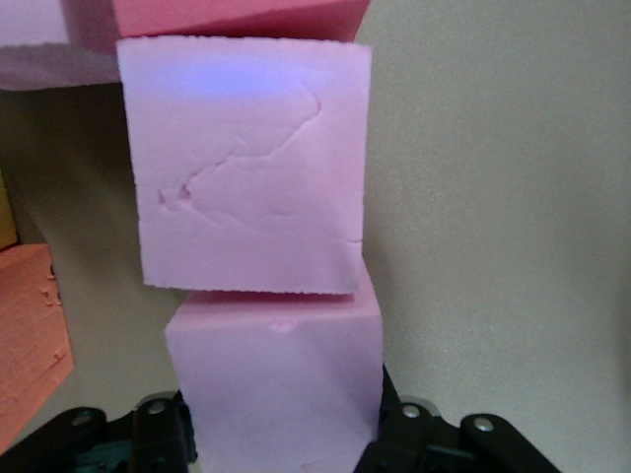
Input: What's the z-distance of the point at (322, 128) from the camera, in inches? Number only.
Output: 3.6
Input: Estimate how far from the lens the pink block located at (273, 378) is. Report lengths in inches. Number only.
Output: 4.3
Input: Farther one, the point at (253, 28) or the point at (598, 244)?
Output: point at (598, 244)
